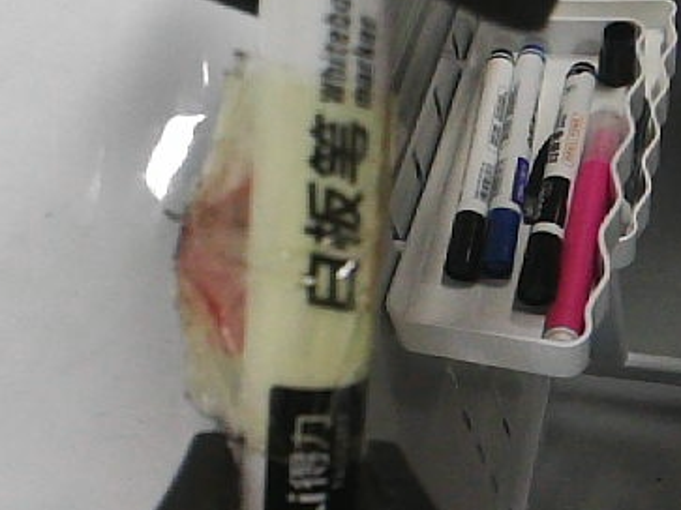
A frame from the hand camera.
Camera-to-point (372, 27) range in cm? 9 centimeters
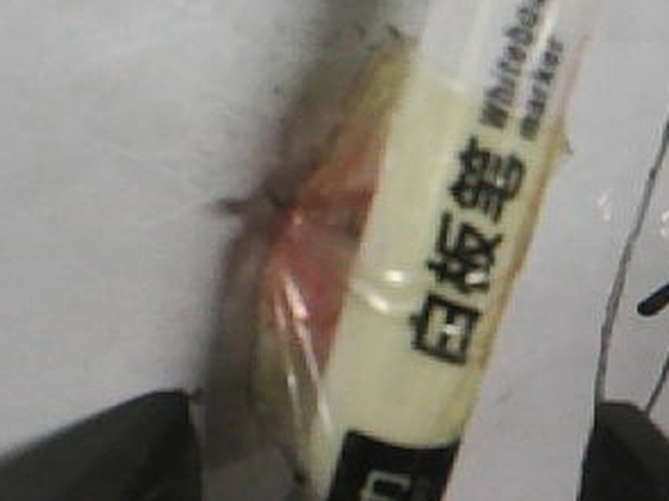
Camera-to-point (656, 14) range in cm? 14 centimeters
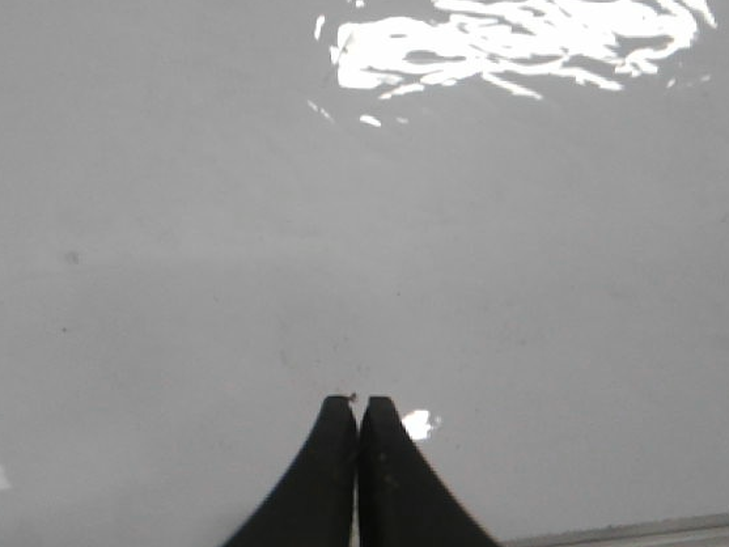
Camera-to-point (668, 240) range in cm? 18 centimeters
